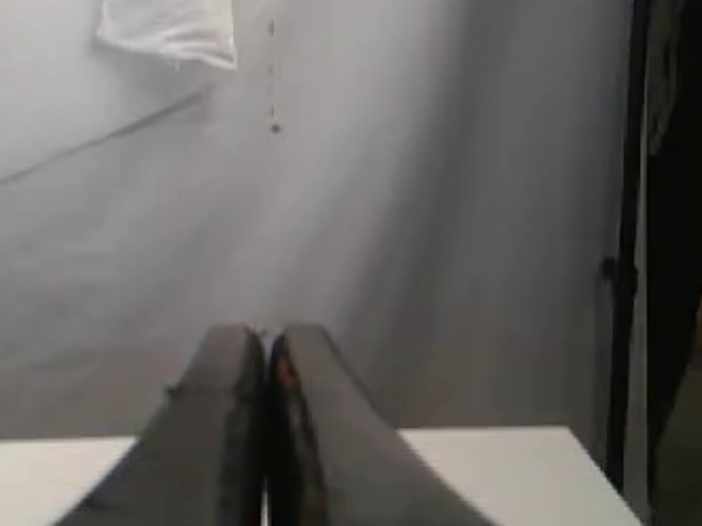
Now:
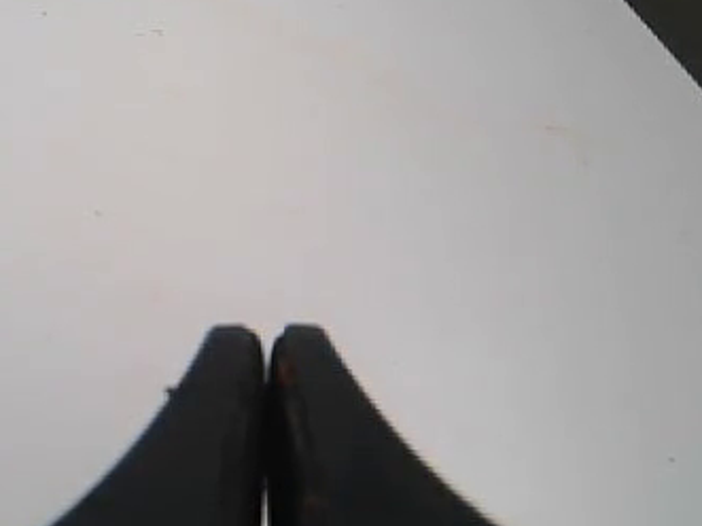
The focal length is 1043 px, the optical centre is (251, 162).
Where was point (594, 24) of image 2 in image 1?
out of view
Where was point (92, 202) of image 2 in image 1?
out of view
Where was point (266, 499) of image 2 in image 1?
on the gripper
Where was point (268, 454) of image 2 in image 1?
on the gripper
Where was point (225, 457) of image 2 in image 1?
on the gripper
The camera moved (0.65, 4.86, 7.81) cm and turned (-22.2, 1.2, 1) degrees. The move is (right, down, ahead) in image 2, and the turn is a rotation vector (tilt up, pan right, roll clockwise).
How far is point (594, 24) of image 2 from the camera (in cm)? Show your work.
In image 1: out of view, so can't triangulate
Estimated depth ≈ 63.7 cm
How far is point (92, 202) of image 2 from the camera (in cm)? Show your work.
In image 1: out of view, so can't triangulate
Estimated depth ≈ 48.1 cm
